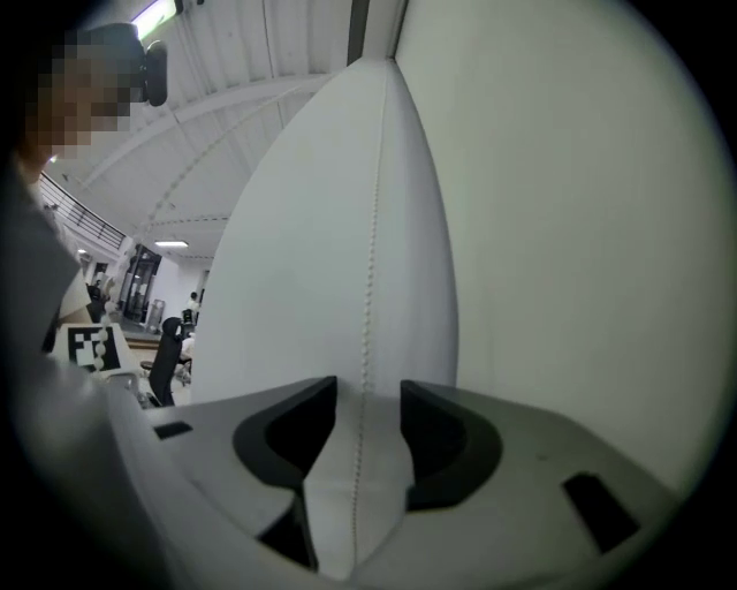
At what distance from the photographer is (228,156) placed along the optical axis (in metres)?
1.243

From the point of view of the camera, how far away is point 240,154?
4.131 feet

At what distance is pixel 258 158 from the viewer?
1.343m
